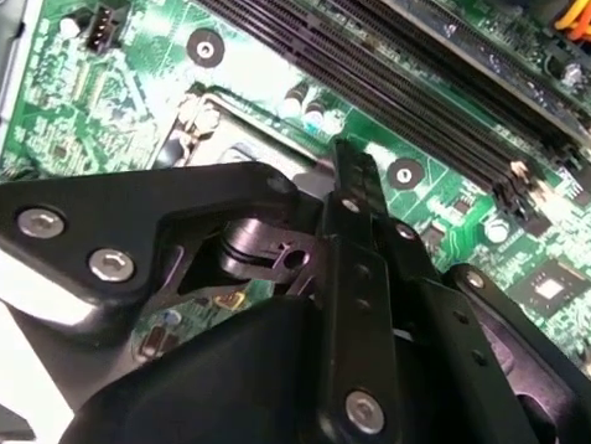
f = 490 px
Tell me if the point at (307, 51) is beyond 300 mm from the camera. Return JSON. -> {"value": false}
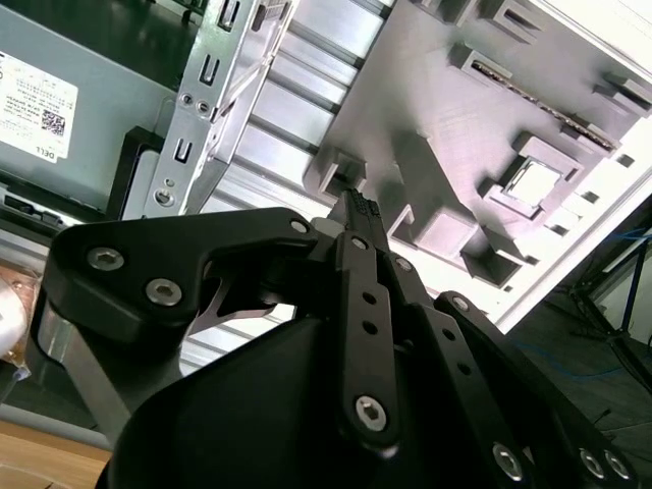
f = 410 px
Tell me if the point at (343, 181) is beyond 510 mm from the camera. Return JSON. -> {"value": false}
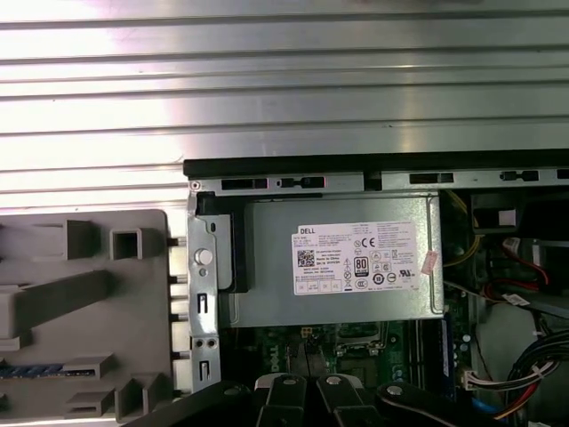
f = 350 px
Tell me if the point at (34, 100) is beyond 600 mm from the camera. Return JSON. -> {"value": false}
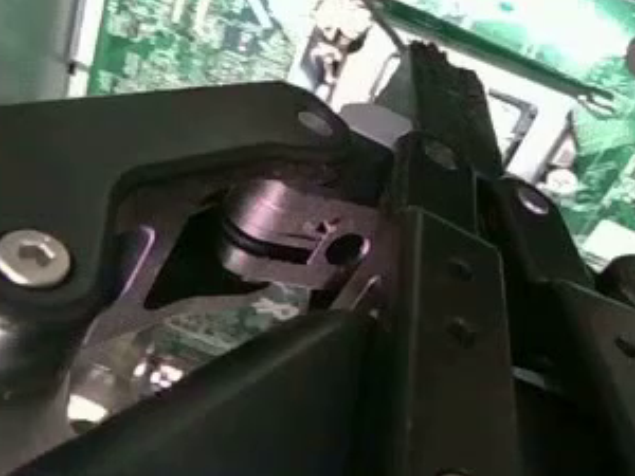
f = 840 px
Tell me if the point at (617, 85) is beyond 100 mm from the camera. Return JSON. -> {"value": true}
